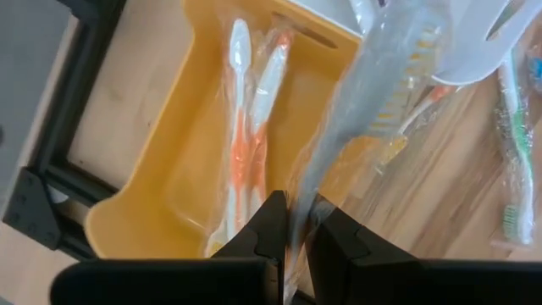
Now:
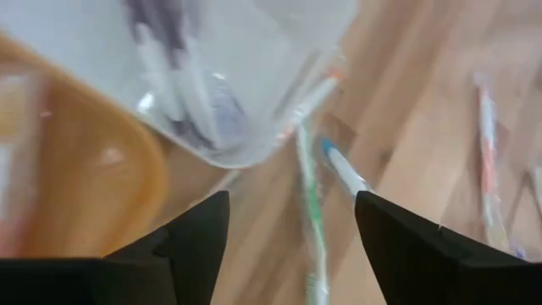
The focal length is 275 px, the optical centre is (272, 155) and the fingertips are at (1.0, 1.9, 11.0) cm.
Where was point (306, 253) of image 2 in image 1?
[504, 184]
